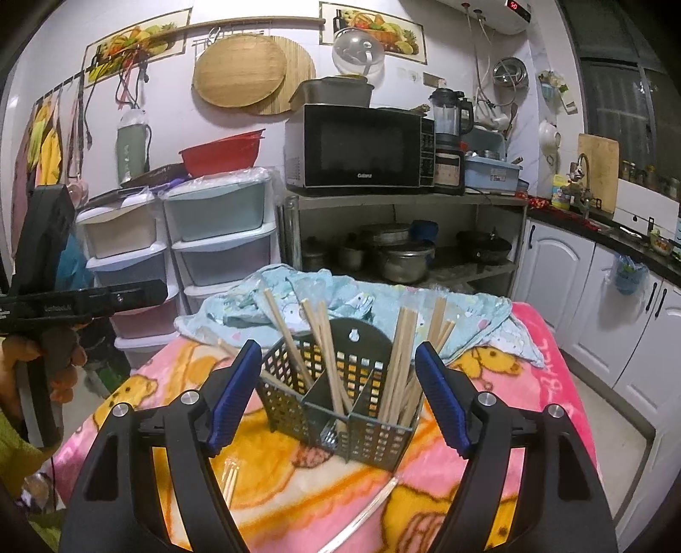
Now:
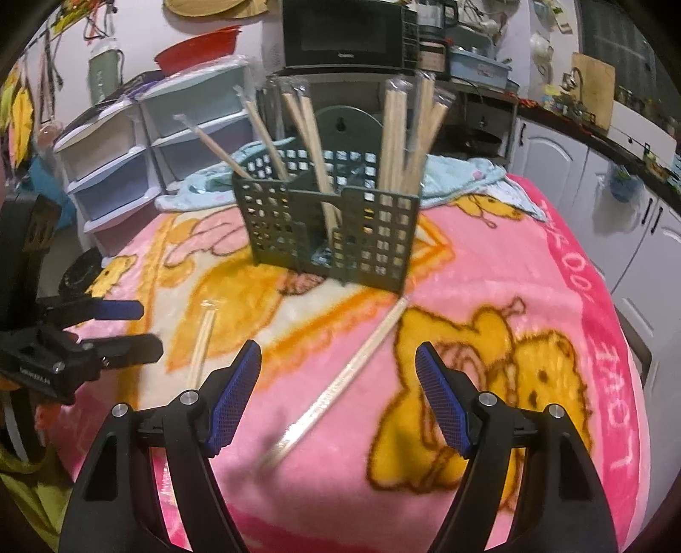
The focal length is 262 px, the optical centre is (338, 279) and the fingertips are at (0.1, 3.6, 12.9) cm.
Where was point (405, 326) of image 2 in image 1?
[392, 500]
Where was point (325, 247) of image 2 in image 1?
[333, 427]
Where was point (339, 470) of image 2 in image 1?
out of view
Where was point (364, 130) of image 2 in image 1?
[375, 342]
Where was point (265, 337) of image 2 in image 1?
[280, 500]
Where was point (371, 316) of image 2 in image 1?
[367, 492]
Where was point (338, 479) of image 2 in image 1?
out of view
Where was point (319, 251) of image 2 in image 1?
[328, 429]
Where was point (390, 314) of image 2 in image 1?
[382, 491]
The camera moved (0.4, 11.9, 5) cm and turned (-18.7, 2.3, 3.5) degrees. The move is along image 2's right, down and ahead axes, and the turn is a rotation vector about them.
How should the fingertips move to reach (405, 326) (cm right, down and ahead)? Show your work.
Match in image 1: (392, 500)
Lens distortion: too large to triangulate
Depth ≈ 22.3 cm
Right of the camera ≈ 5.9 cm
Down from the camera ≈ 4.2 cm
From the fingertips = (right, down, depth) - fingertips = (5.9, 4.2, 22.3) - (0.1, 3.6, 12.9) = (5.8, 0.6, 9.4) cm
If I closed now, would that point be between the fingertips? no
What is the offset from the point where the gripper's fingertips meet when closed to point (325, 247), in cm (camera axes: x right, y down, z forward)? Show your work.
Match in image 1: (333, 427)
Lens distortion: too large to triangulate
Depth ≈ 26.7 cm
Right of the camera = (x - centre x) × depth / focal length = (325 - 338) × 26.7 / 262 = -1.3 cm
Down from the camera = (y - centre y) × depth / focal length = (247 - 279) × 26.7 / 262 = -3.3 cm
From the fingertips = (right, down, depth) - fingertips = (-1.3, -3.3, 26.7) - (0.1, 3.6, 12.9) = (-1.4, -6.9, 13.8) cm
If I closed now, would that point be between the fingertips? no
